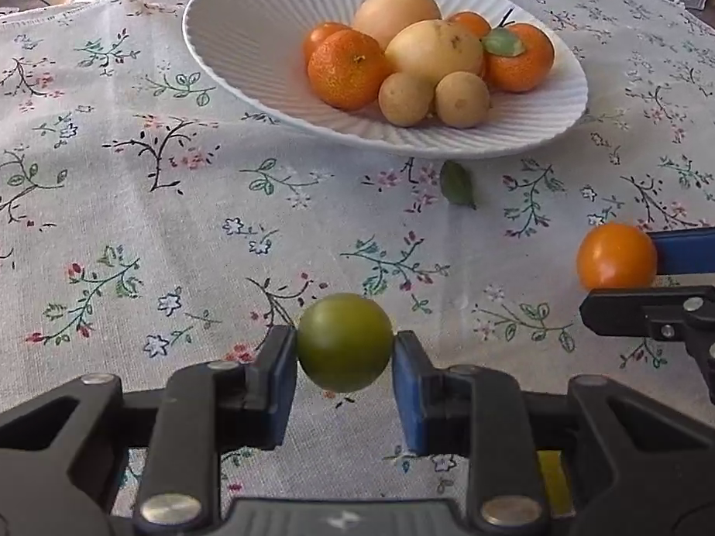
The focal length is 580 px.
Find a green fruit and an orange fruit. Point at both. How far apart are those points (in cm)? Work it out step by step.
Green fruit: at (345, 335), depth ≈ 14.1 cm
Orange fruit: at (349, 65), depth ≈ 25.8 cm
Offset across the image ≈ 9.7 cm
Depth offset = 25.8 − 14.1 = 11.7 cm
Straight-line distance = √(offset across the image² + depth offset²) = √(9.7² + 11.7²) = 15.2 cm
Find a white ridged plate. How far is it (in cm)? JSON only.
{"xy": [250, 20], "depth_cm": 30.2}
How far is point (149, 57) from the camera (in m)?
0.311
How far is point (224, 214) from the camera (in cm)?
23.8
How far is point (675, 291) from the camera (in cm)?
16.8
